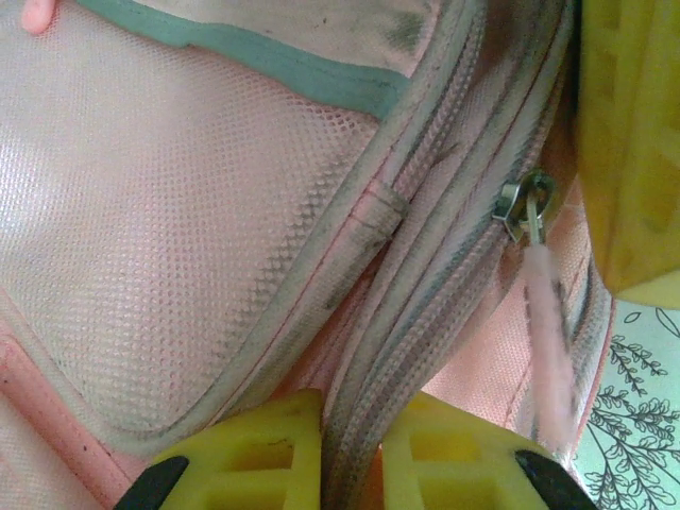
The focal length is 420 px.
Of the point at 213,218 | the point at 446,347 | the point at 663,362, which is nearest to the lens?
the point at 446,347

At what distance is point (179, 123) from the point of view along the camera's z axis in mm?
106

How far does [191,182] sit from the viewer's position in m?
0.098

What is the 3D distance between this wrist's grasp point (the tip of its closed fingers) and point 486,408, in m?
0.042

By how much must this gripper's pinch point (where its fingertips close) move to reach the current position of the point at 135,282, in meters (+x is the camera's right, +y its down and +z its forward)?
(-0.049, -0.028, 0.000)

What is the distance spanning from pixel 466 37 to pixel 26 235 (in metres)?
0.128

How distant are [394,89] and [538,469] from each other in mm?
68

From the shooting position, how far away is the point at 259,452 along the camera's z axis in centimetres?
6.9

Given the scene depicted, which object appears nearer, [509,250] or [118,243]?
[509,250]

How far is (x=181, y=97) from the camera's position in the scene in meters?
0.110

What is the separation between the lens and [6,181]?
0.130 metres

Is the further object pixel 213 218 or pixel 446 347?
pixel 213 218

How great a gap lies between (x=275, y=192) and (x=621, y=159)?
63 millimetres

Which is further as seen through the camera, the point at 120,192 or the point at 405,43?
the point at 120,192

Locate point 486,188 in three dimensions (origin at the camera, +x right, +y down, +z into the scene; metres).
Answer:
(0.025, -0.012, 0.072)

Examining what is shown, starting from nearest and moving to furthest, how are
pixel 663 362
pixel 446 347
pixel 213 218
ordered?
pixel 446 347 < pixel 213 218 < pixel 663 362

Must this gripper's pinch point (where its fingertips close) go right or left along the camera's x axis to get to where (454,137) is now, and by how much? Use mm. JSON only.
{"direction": "right", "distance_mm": 18}

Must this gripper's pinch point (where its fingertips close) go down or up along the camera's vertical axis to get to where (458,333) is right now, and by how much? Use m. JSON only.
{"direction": "up", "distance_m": 0.021}

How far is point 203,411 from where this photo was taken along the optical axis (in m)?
0.080

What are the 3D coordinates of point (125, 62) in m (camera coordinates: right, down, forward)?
(-0.068, -0.060, 0.128)

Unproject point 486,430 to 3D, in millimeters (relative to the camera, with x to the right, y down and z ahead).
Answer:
(24, 30, 70)

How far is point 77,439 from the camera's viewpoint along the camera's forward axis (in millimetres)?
108

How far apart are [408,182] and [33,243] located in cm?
11.0

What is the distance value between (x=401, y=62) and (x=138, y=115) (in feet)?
0.259

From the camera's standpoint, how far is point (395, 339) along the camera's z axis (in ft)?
0.225

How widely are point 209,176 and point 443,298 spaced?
0.199 feet

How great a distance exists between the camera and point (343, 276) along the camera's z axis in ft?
0.248
